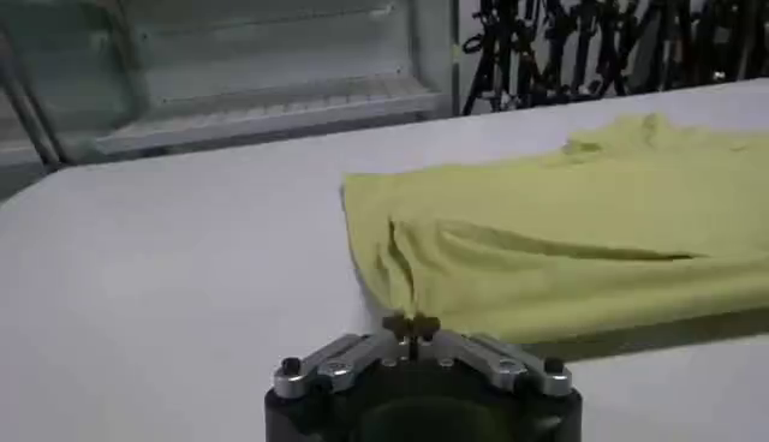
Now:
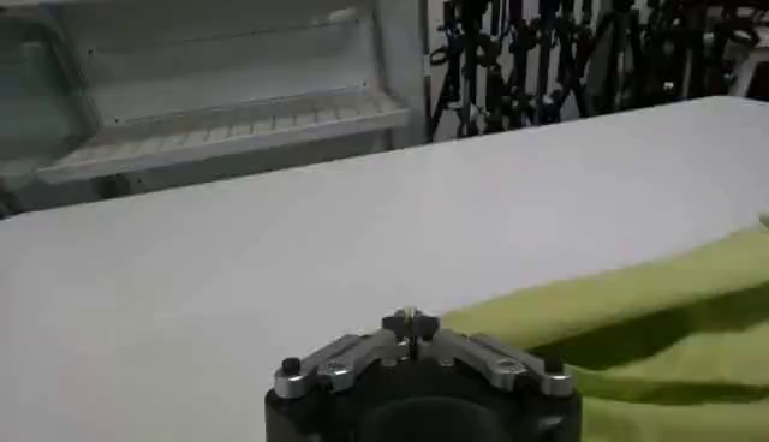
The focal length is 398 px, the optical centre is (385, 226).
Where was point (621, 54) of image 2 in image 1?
[668, 43]
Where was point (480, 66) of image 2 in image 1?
[513, 52]
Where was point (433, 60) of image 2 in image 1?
[467, 48]
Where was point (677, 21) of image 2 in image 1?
[735, 7]
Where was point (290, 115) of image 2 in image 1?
[323, 97]
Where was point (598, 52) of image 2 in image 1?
[644, 41]
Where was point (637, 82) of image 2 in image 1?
[686, 73]
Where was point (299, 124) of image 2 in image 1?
[331, 105]
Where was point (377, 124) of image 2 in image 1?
[407, 107]
